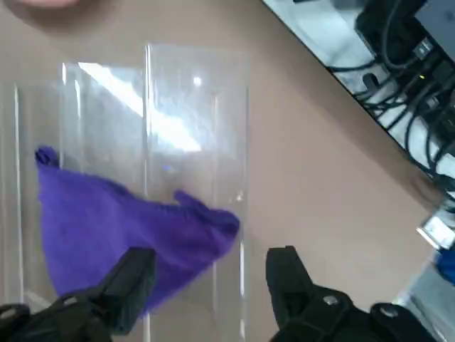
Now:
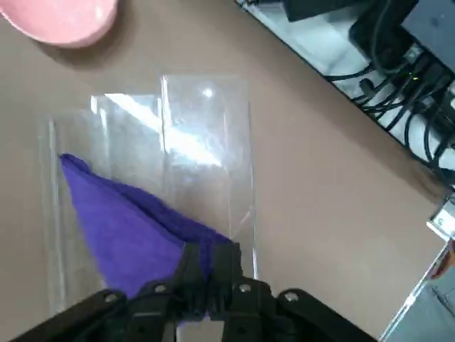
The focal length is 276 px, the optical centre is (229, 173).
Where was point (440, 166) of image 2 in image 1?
[437, 172]
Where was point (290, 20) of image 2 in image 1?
[294, 1]
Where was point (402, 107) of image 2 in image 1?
[404, 107]
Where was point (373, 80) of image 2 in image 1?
[377, 75]
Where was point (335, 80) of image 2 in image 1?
[337, 72]
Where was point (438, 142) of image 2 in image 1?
[437, 148]
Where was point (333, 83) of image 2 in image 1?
[335, 74]
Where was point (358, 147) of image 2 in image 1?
[355, 147]
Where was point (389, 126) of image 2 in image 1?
[390, 126]
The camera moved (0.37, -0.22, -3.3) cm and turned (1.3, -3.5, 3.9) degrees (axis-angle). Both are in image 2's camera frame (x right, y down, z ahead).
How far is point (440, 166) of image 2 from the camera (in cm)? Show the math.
In image 1: (437, 172)
Lens distortion: small
With the camera's turn undone = (437, 172) rotated by (-1.3, 3.5, -3.9) degrees = (464, 163)
Shift in x = 464 − 440 = 24 px
Pixels from centre = 464 − 229 = 235 px
Depth = (focal length × move right − pixels from centre × move ahead) / shift = (276 × 0.37 − 235 × (-3.3)) / 24 = (102.12 − (-775.5)) / 24 = 877.62 / 24 = 36.6 cm
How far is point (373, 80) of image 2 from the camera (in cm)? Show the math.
In image 1: (377, 75)
Lens distortion: small
With the camera's turn undone = (377, 75) rotated by (-1.3, 3.5, -3.9) degrees = (391, 68)
Shift in x = 391 − 373 = 18 px
Pixels from centre = 391 − 229 = 162 px
Depth = (focal length × move right − pixels from centre × move ahead) / shift = (276 × 0.37 − 162 × (-3.3)) / 18 = (102.12 − (-534.6)) / 18 = 636.72 / 18 = 35.4 cm
